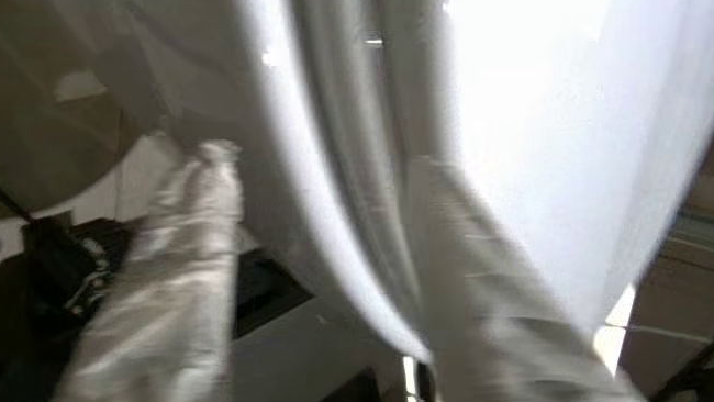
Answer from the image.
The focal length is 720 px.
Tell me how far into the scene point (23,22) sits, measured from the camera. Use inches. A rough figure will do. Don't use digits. twenty-two inches
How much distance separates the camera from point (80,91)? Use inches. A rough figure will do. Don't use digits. twenty-four inches
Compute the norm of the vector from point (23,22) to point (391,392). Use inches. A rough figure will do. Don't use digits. eighteen inches
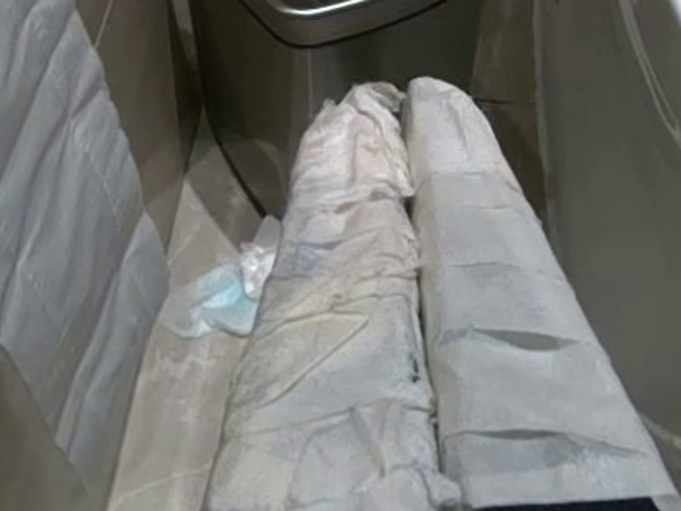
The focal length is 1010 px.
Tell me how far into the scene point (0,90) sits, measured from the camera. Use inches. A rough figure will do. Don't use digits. ten inches
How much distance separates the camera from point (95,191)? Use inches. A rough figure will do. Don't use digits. thirteen inches
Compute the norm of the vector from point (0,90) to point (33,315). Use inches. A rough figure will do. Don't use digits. three inches
